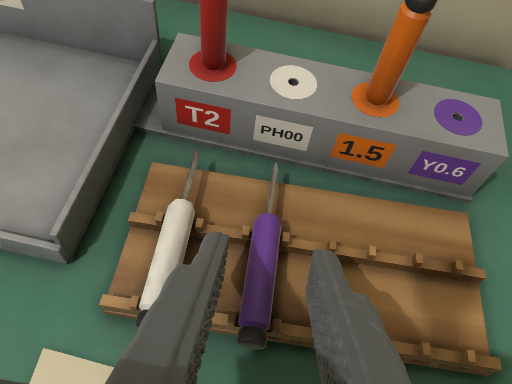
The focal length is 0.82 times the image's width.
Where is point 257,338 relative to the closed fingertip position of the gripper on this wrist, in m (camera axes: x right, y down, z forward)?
(-0.005, 0.035, -0.003)

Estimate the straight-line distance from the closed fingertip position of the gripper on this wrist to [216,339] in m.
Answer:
0.056

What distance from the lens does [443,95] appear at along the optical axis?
272 mm

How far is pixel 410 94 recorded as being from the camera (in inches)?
10.63

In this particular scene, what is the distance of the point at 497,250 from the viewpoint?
0.894 ft

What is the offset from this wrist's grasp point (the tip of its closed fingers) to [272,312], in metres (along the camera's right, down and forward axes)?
(0.003, 0.031, 0.027)

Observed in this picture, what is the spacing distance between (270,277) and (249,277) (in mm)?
11

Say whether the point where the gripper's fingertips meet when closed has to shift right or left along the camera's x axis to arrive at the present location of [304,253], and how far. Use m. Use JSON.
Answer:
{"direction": "right", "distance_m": 0.023}

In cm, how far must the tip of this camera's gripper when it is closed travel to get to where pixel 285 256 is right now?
4.7

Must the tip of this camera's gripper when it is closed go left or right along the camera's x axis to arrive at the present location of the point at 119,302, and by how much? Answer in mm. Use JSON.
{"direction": "left", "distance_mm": 76}

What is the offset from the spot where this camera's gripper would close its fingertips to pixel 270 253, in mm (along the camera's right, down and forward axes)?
(2, -2, 21)

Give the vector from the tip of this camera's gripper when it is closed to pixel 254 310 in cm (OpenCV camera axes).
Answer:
(-0.6, 2.3, 0.3)

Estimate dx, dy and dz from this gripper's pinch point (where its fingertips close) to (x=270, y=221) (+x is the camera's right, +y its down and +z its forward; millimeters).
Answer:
(2, -19, 30)

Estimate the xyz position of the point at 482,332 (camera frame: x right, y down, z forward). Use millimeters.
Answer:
(126, 78, 236)

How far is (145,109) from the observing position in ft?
0.995

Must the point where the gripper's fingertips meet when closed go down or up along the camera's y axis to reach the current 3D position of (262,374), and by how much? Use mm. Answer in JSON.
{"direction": "down", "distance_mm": 60}

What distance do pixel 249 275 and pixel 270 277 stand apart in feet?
0.036

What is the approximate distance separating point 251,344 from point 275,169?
106 millimetres

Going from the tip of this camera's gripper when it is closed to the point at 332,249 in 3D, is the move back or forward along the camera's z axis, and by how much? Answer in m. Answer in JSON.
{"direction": "forward", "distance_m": 0.036}

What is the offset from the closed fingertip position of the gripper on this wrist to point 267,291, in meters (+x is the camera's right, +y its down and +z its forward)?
(0.000, 0.015, 0.010)
